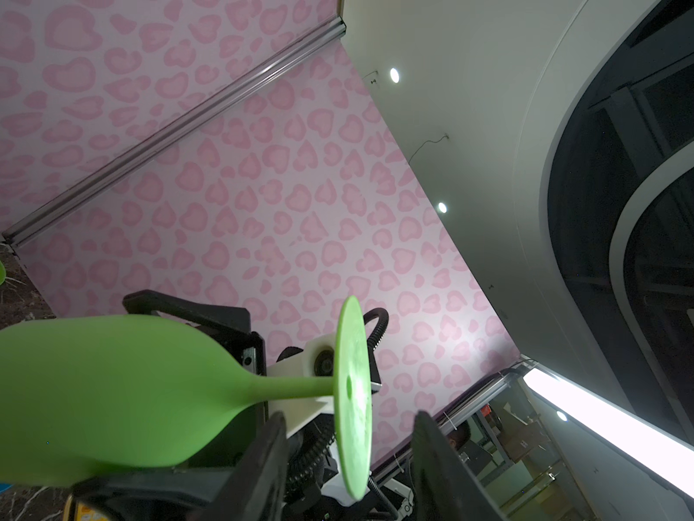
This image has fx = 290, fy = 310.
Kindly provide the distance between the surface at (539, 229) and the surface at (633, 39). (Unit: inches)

about 42.3 in

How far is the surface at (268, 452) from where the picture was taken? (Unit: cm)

about 7.5 cm

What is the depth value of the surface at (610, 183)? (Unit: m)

about 1.972 m

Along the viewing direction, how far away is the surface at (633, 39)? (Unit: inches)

about 59.0 in

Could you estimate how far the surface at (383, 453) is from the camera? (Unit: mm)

about 847 mm

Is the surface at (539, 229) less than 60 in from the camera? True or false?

false

